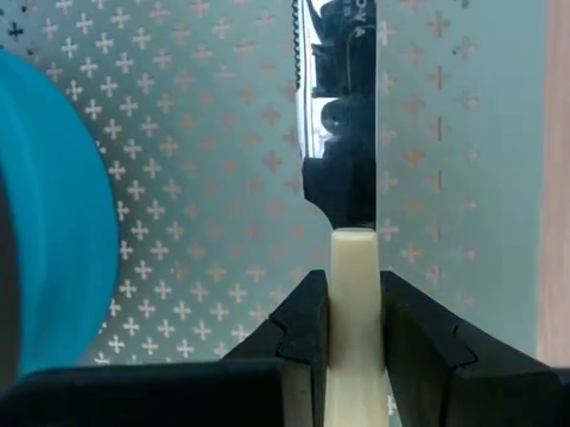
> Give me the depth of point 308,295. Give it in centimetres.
Estimated at 8.7 centimetres.
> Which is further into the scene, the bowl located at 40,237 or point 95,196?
Point 95,196 is deeper.
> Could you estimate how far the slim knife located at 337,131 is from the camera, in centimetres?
Maybe 9.1 centimetres.
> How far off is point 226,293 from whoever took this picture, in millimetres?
Somewhere near 140 millimetres.
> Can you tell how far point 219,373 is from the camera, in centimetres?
Roughly 3.6 centimetres.
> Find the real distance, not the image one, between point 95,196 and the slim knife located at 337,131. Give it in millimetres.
85 millimetres or so.
